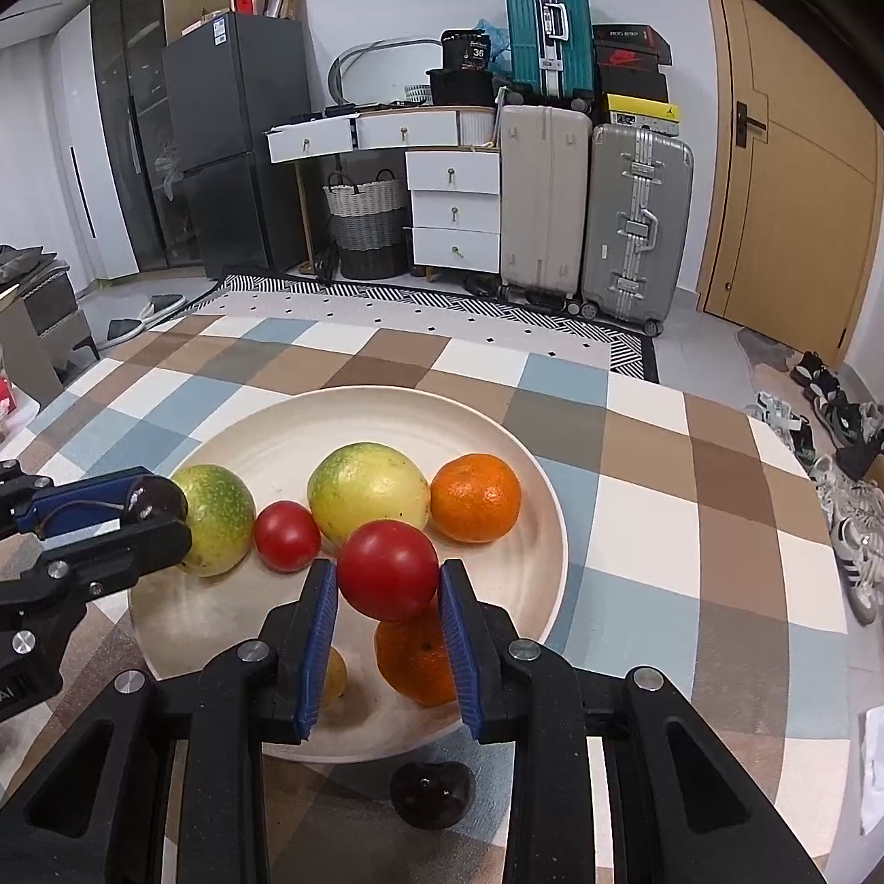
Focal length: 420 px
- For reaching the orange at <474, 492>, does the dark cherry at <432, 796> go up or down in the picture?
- up
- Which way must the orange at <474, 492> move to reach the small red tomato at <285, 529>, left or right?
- left
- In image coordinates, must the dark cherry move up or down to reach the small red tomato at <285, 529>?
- up
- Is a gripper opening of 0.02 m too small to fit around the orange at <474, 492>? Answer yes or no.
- yes
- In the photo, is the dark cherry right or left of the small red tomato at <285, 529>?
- right
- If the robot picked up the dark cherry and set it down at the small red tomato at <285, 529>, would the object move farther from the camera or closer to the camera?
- farther
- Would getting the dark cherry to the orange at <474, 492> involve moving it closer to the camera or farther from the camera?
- farther
